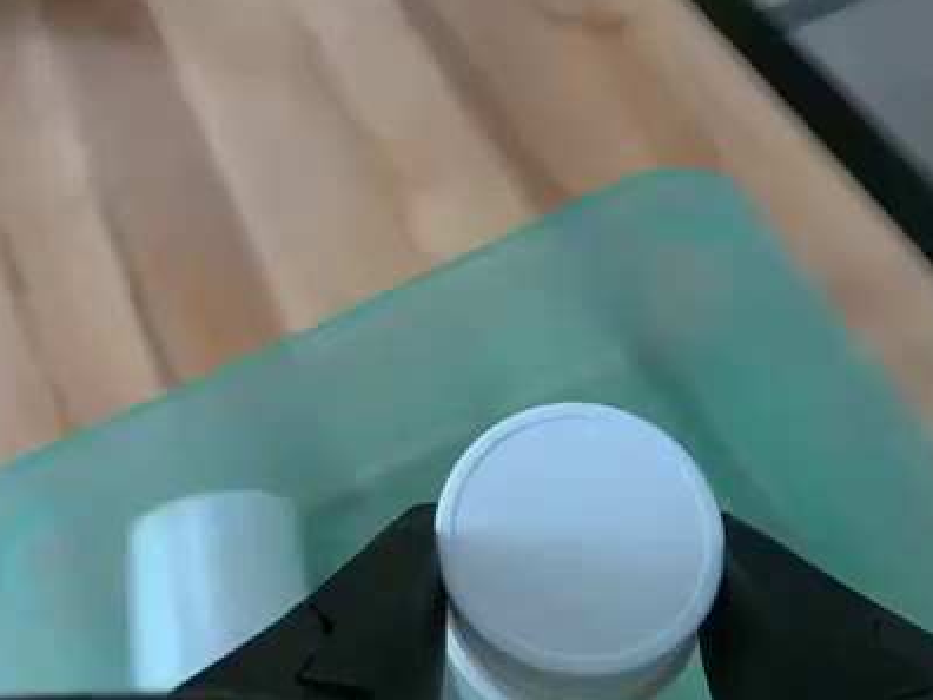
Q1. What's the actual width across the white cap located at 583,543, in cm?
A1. 3.3 centimetres

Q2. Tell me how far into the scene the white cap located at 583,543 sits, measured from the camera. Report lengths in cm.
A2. 9.1 centimetres

